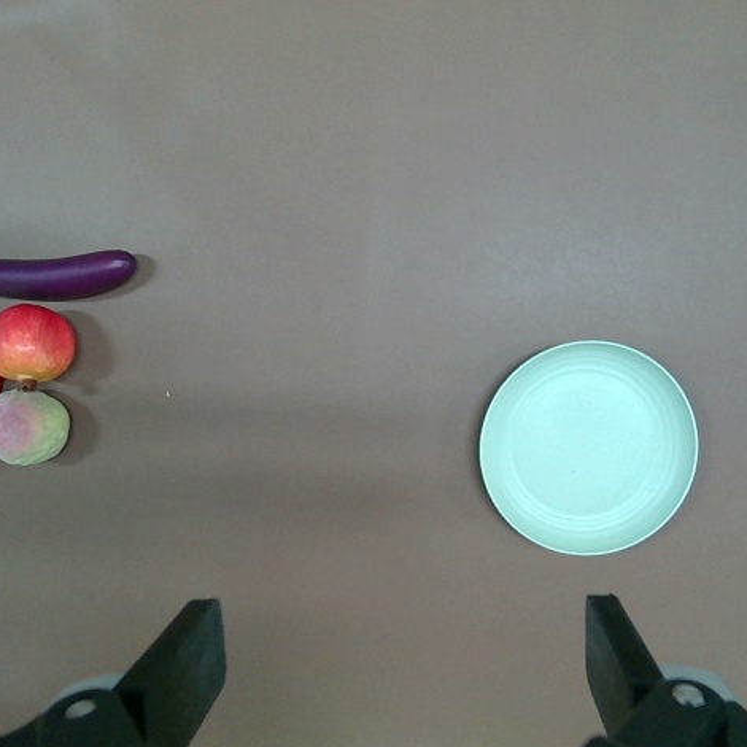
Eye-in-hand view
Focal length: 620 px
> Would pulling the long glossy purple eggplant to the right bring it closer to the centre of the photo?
Yes.
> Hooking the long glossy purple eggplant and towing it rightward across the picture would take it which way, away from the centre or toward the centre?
Toward the centre.
